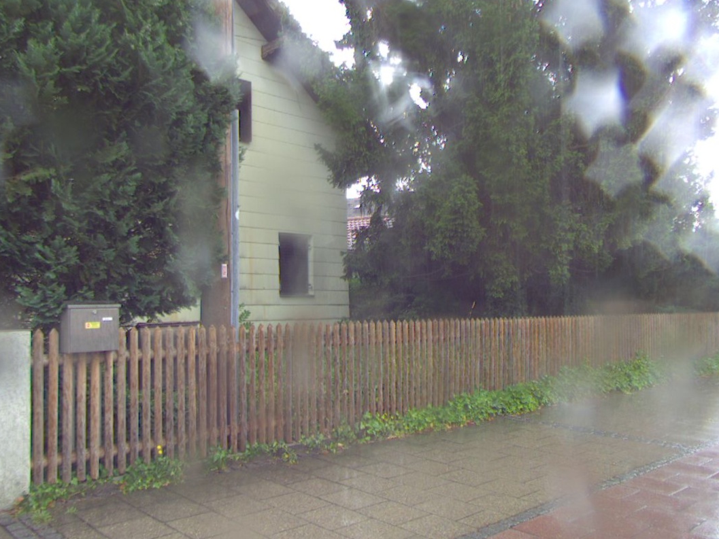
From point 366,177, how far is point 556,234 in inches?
125

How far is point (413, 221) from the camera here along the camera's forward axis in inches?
403

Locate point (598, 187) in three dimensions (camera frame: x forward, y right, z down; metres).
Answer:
(10.06, 3.37, -1.12)

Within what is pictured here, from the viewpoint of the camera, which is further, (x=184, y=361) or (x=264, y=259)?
(x=264, y=259)

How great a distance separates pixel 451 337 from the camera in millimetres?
7400

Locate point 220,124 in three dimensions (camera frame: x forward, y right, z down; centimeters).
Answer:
(542, -113, -114)

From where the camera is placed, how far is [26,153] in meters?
4.13

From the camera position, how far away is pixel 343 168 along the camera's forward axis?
35.0ft

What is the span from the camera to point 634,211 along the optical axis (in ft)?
33.9

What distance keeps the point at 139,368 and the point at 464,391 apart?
393cm

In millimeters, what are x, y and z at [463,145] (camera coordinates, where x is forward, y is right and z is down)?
(9580, 1413, -1642)

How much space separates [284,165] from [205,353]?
7735mm

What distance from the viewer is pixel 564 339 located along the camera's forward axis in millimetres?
9188

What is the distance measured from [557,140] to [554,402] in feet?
11.0

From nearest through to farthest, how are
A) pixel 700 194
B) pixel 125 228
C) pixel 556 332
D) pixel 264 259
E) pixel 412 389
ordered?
pixel 125 228
pixel 412 389
pixel 556 332
pixel 264 259
pixel 700 194

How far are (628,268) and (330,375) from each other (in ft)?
28.3

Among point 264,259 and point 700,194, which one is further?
point 700,194

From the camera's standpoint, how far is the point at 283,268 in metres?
12.5

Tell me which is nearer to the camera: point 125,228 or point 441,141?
point 125,228

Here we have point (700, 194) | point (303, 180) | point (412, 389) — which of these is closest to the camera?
point (412, 389)

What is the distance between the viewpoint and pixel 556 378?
8.96 m

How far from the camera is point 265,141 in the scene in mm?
12156

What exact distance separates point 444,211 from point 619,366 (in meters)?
3.53
